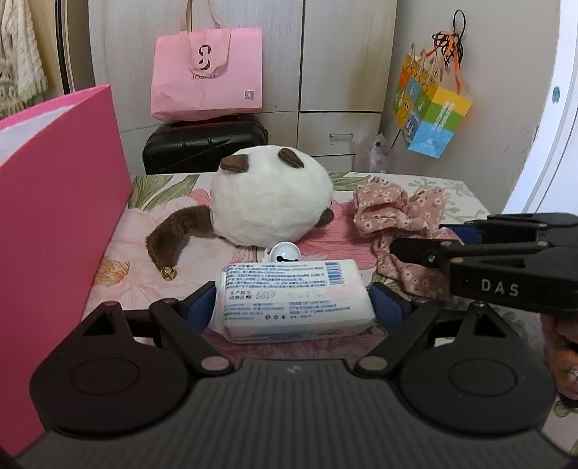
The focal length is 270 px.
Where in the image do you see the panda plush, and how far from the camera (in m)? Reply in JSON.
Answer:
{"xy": [271, 202], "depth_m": 0.155}

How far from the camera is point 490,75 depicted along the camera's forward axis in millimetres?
422

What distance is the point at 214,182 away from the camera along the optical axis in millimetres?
170

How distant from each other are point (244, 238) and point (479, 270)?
5.38 inches

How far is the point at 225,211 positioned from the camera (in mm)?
165

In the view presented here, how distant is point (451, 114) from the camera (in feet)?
1.71

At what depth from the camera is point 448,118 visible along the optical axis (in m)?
0.53

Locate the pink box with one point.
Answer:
(54,235)

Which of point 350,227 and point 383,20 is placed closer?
point 350,227

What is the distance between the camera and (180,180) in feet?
0.81

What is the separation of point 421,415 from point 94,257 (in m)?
0.21

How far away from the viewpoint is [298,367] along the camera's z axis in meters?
0.06

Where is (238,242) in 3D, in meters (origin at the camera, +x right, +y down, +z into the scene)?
(-0.036, 0.013, 0.177)

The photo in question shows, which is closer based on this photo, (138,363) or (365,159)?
(138,363)

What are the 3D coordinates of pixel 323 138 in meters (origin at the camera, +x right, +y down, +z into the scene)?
(0.117, -0.320, 0.977)

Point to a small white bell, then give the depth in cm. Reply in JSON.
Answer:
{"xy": [284, 253], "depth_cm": 16.5}

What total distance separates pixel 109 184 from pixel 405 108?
72.0 cm

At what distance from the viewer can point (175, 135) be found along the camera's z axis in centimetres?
65.5

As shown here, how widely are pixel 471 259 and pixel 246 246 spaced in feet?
0.47
